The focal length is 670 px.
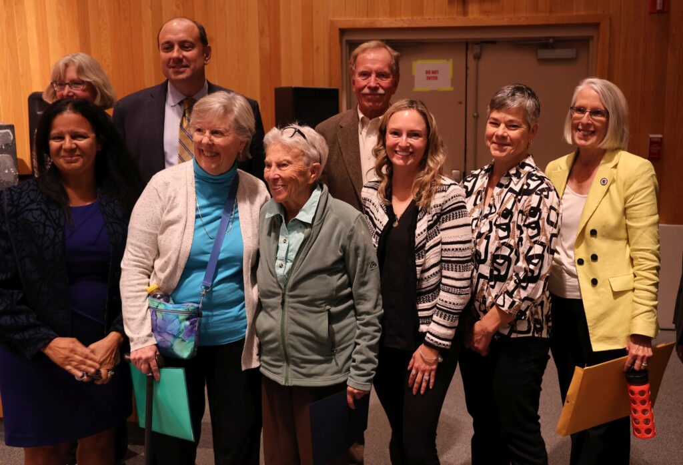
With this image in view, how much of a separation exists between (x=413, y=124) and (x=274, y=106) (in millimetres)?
3378

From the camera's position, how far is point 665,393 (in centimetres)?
404

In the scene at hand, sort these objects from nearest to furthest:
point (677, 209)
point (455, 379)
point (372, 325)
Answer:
point (372, 325), point (455, 379), point (677, 209)

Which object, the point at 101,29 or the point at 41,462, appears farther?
the point at 101,29

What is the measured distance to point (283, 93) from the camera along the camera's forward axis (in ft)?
14.5

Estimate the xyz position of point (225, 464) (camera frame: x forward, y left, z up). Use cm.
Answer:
(240, 42, -84)

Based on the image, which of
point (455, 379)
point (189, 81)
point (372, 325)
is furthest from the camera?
point (455, 379)

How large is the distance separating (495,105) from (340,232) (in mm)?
711

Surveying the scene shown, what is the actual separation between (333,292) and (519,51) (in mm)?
3881

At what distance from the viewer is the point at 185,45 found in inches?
118

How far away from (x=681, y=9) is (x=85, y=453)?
495 cm

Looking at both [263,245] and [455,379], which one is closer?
[263,245]

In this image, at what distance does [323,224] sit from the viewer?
7.30ft

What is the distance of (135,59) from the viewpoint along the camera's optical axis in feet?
18.2

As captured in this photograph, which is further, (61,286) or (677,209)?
(677,209)

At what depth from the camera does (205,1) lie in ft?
17.7

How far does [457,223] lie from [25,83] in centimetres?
474

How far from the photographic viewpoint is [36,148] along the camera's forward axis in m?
2.36

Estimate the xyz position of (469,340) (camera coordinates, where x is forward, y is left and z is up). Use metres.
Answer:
(2.38, -0.46, -0.39)

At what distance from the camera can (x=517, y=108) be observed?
2.29m

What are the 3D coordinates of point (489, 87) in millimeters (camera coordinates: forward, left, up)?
(5492, -1224, 1194)

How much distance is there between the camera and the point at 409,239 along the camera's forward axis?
224cm

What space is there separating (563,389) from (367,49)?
1.65 metres
